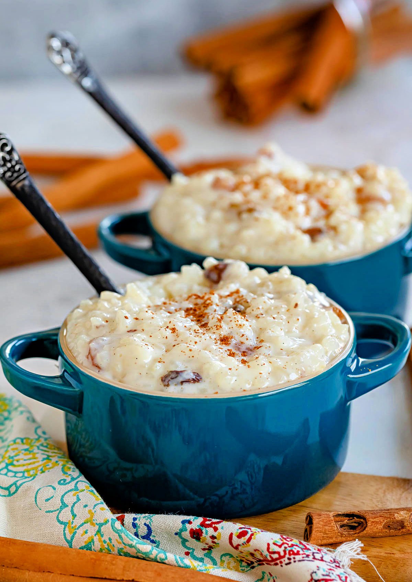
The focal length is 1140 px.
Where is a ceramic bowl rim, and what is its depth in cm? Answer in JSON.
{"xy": [214, 396], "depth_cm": 37.7}
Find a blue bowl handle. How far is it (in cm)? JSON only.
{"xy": [129, 251], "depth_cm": 50.0}
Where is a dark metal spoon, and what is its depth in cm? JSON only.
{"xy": [96, 89], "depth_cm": 51.5}
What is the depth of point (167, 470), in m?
0.389
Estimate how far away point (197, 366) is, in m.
0.386
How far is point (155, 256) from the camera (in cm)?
49.7
